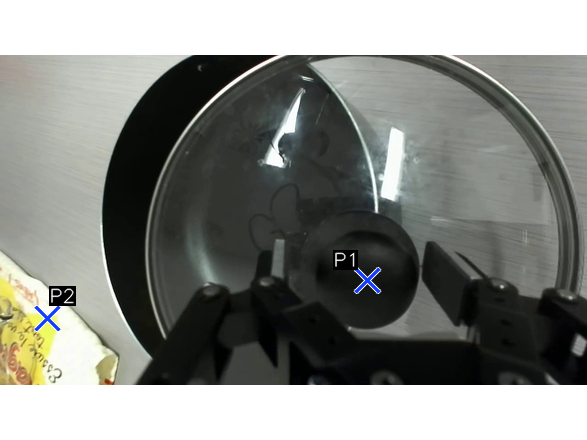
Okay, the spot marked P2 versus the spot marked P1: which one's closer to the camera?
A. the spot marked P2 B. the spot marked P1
B
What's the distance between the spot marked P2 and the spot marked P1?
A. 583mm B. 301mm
A
